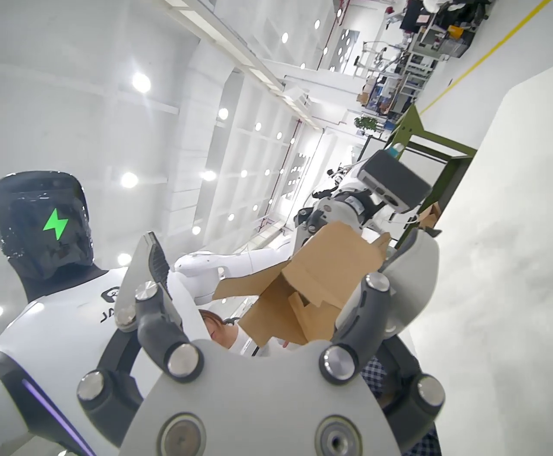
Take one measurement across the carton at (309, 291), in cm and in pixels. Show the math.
Physical span ≈ 18.1 cm
Endpoints: (242, 327), (384, 252)
Span in the image = √((384 − 242)² + (327 − 252)²) = 161 px
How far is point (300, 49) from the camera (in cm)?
544.6
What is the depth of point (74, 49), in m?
2.439
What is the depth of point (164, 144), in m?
4.006
